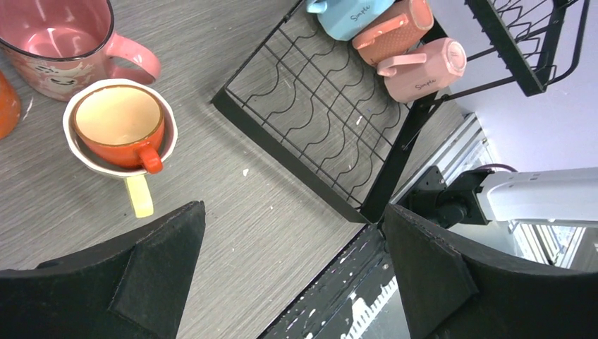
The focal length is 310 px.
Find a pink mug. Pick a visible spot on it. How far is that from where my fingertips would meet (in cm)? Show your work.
Where the fingertips would meet: at (293, 208), depth ≈ 14.9 cm
Pink mug: at (418, 72), depth ≈ 48.1 cm
Ahead = object depth - fingertip depth = 48.1 - 14.9 = 33.2 cm
Right of the fingertips ≈ 19.2 cm
Down from the fingertips ≈ -17.5 cm
Straight-line distance = √(ahead² + right² + down²) = √(33.2² + 19.2² + (-17.5)²) = 42.2 cm
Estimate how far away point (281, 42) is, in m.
0.44
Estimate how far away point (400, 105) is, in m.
0.56
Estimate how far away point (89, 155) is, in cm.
24.3
